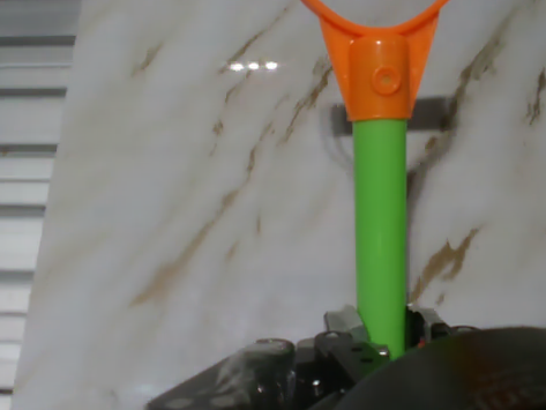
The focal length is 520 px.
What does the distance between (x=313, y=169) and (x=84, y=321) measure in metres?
0.169

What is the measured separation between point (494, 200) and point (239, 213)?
160mm

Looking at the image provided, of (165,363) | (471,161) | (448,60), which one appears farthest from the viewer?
(448,60)

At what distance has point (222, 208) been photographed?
0.336m

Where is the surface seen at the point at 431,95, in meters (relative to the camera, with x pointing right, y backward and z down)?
(0.107, -0.351, -0.074)

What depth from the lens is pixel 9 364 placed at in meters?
0.313

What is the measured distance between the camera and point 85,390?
0.994 ft

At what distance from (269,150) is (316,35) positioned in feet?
0.312

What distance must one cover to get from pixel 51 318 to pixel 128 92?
0.519 ft

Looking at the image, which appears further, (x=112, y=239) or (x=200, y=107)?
(x=200, y=107)

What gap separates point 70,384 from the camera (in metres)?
0.305

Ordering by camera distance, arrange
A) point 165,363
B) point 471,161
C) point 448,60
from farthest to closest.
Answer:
point 448,60 → point 471,161 → point 165,363

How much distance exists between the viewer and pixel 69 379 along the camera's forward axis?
306 mm

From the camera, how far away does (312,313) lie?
308mm

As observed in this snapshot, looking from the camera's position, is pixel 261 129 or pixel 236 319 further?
pixel 261 129

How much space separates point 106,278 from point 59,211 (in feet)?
0.189

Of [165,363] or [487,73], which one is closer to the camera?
[165,363]

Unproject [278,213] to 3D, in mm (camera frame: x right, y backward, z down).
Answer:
(4, -332, 5)

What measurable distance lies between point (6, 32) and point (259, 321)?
287 mm

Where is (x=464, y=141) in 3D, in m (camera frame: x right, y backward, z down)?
(0.125, -0.338, -0.041)

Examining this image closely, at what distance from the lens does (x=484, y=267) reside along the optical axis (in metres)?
0.310

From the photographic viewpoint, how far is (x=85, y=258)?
1.087 ft

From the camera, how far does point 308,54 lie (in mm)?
368
